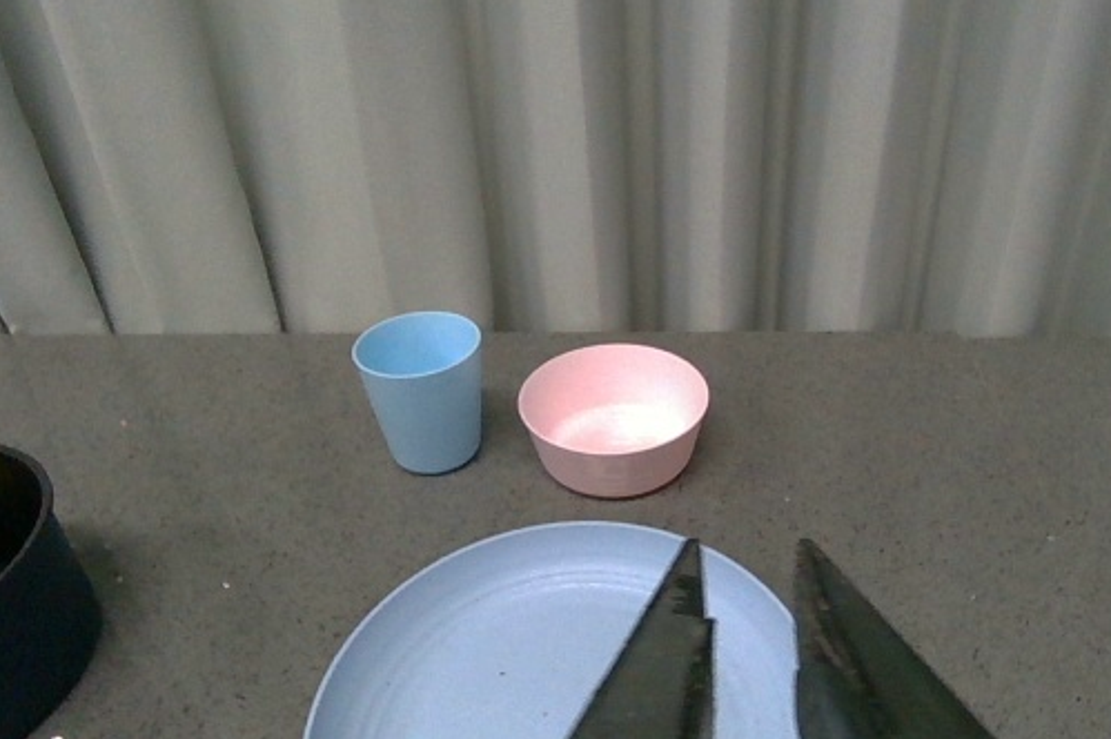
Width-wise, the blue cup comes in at 66 millimetres.
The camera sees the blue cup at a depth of 530 millimetres.
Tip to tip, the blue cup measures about 103 millimetres.
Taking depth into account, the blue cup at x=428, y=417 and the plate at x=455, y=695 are 177 millimetres apart.
